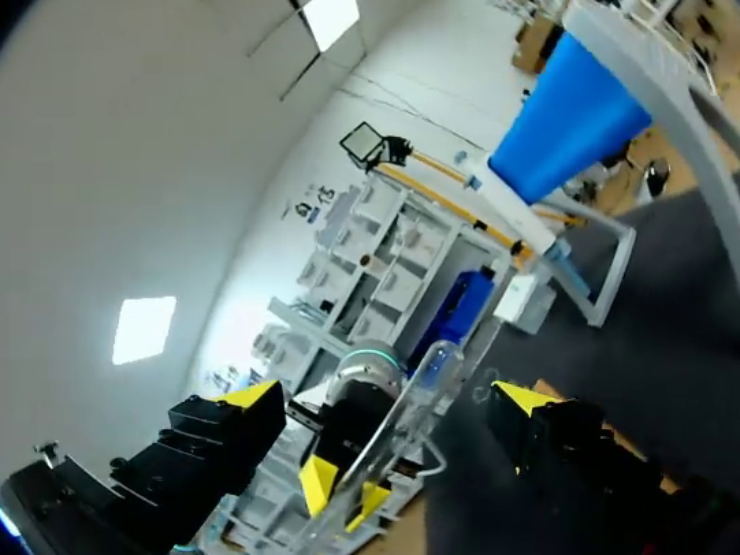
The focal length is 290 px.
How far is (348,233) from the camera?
1.97 metres

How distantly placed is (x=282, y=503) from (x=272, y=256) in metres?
2.35

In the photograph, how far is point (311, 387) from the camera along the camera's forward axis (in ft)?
7.85

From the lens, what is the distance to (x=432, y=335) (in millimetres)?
2197

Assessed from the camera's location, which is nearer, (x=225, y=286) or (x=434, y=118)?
(x=434, y=118)

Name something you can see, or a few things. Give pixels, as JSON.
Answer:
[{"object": "tube", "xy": [416, 390]}]

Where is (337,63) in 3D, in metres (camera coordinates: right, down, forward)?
(-0.354, -2.082, 2.236)

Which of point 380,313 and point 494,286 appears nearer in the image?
point 494,286

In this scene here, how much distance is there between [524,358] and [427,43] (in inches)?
134.31

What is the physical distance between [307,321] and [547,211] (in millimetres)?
2252

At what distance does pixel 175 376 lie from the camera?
2534 millimetres

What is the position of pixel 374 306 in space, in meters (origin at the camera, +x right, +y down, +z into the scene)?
(0.027, 0.200, 1.971)

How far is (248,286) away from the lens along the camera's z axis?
8.554 feet

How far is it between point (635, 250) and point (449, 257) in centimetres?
207.8

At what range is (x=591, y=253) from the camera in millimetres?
424

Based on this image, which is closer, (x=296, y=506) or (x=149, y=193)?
(x=149, y=193)

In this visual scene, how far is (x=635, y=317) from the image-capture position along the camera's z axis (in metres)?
0.25

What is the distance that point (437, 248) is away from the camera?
6.085 feet
